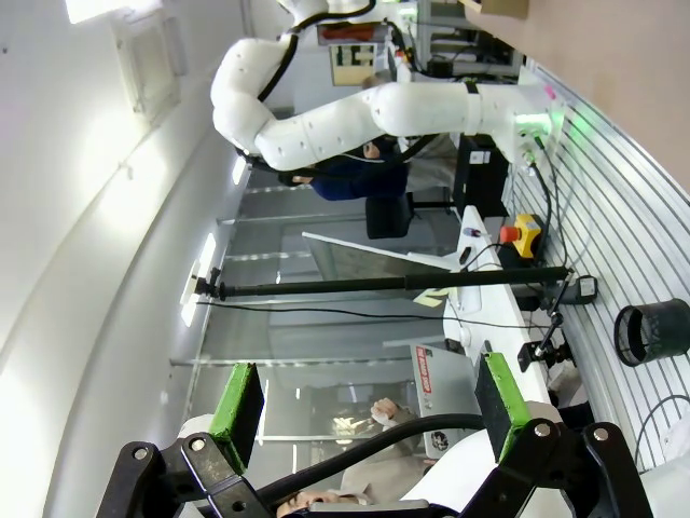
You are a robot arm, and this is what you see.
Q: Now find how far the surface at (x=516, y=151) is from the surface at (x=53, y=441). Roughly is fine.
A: 215 cm.
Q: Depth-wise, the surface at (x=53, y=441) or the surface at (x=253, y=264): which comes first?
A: The surface at (x=53, y=441).
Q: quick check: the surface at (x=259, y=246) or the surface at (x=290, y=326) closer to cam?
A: The surface at (x=290, y=326).
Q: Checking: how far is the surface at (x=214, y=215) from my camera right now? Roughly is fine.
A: 380 cm.
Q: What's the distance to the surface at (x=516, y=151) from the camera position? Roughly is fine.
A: 78 cm.
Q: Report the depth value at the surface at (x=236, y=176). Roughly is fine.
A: 437 cm.
